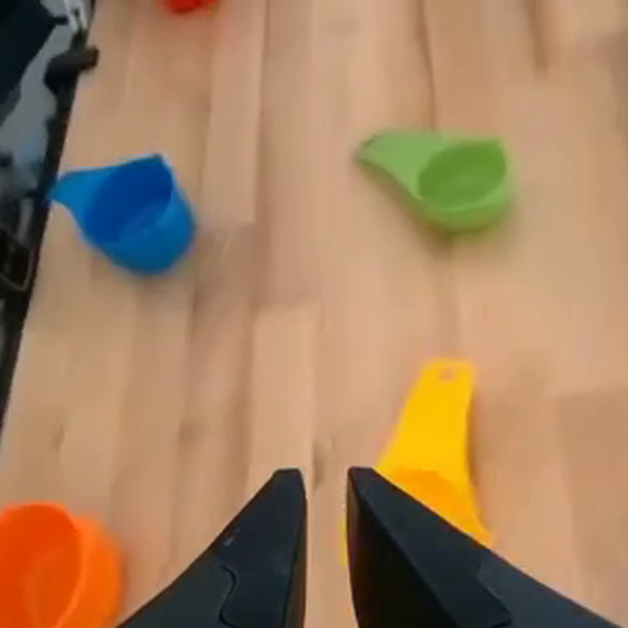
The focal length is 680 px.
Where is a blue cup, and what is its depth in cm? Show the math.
Pixel: (127, 213)
Edges: (104, 166), (154, 274)
Apparent span = √((154 − 104)² + (274 − 166)²) = 119 px
True span ≈ 9.2 cm
Depth = focal length × true span ÷ apparent span = 680 × 9.2 ÷ 119 = 52.6 cm
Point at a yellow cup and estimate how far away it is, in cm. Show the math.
Pixel: (433, 446)
Edges: (378, 458), (471, 450)
Apparent span = √((471 − 378)² + (458 − 450)²) = 93 px
True span ≈ 4.8 cm
Depth = focal length × true span ÷ apparent span = 680 × 4.8 ÷ 93 = 35.1 cm
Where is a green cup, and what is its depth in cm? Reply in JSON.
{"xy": [443, 177], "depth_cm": 44.0}
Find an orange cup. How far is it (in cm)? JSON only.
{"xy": [25, 572], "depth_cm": 42.0}
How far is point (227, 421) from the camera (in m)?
0.441
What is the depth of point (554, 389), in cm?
37.6
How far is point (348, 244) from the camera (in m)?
0.466
